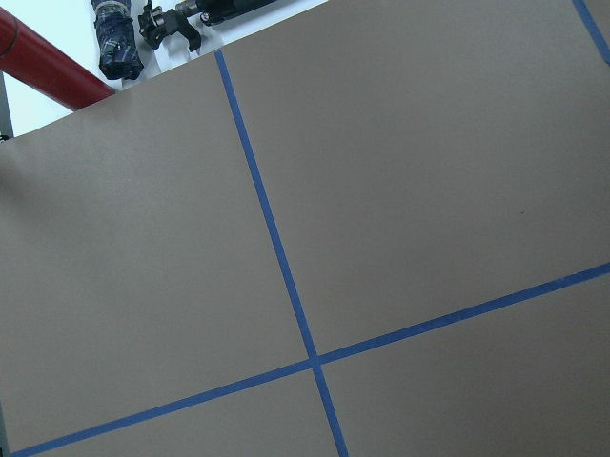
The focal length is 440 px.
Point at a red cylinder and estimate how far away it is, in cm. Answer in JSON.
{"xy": [30, 59], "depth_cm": 53.3}
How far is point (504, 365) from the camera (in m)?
0.45
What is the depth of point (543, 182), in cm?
46.3
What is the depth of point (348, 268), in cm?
49.1
